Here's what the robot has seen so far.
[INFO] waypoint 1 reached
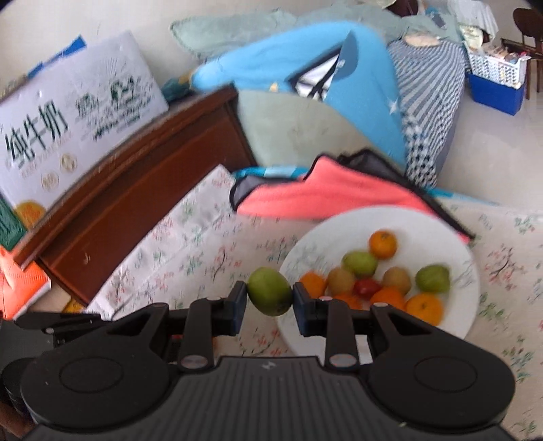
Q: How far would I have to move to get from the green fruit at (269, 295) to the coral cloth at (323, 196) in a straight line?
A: 22.2 cm
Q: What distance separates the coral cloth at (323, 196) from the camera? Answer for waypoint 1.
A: 32.5 cm
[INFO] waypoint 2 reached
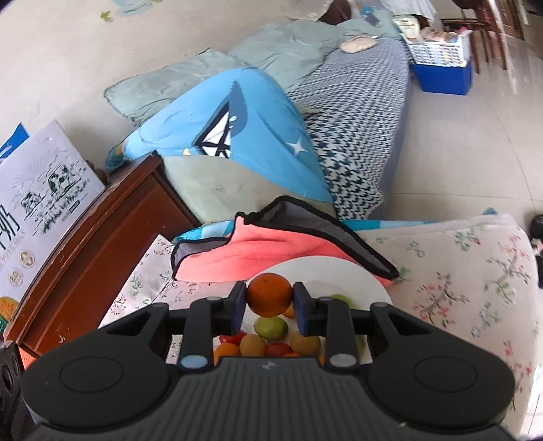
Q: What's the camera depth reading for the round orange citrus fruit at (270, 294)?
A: 12.9 cm
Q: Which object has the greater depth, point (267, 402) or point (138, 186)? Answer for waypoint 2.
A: point (138, 186)
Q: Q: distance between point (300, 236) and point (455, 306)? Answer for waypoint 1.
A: 20.6 cm
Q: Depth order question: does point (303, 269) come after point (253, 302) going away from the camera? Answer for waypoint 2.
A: yes
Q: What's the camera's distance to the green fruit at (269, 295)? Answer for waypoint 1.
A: 12.9 cm
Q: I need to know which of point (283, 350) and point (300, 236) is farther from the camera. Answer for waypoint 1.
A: point (300, 236)
